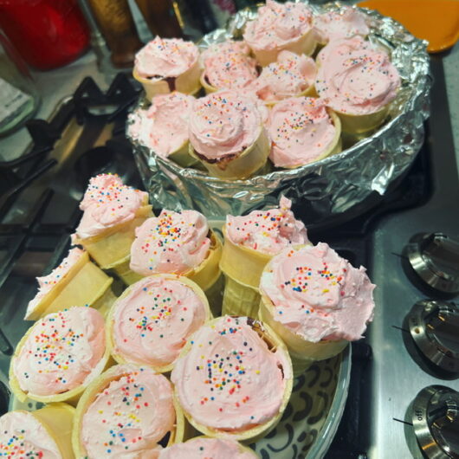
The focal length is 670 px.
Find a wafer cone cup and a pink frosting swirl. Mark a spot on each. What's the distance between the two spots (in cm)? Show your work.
Wafer cone cup: pixel (286, 397), depth ≈ 30.1 cm
Pink frosting swirl: pixel (230, 377), depth ≈ 30.5 cm
Difference across the image ≈ 2.6 cm
Depth difference = 30.5 - 30.1 = 0.4 cm
Total distance = √(difference across the image² + depth difference²) = √(2.6² + 0.4²) = 2.6 cm
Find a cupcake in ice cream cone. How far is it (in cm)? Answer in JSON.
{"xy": [315, 301], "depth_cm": 30.8}
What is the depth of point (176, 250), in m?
0.352
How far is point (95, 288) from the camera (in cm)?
37.3
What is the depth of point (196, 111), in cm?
41.5
